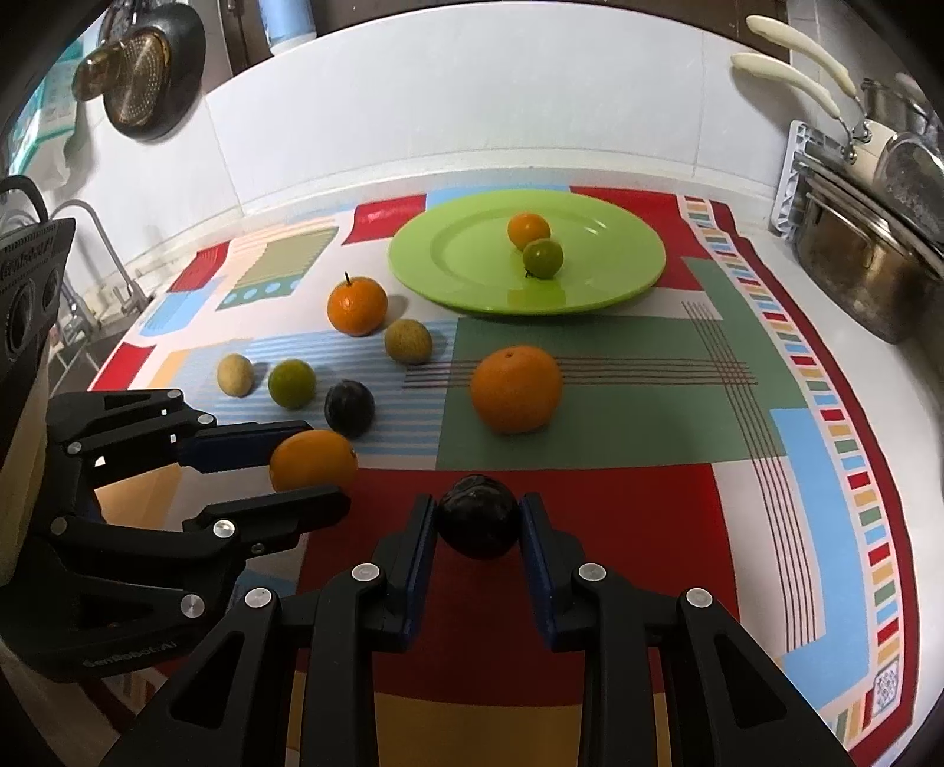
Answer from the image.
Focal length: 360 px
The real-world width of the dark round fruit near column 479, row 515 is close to 0.03 m.
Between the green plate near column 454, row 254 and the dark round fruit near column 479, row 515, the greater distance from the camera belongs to the green plate.
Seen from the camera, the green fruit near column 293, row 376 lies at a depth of 0.18 m.
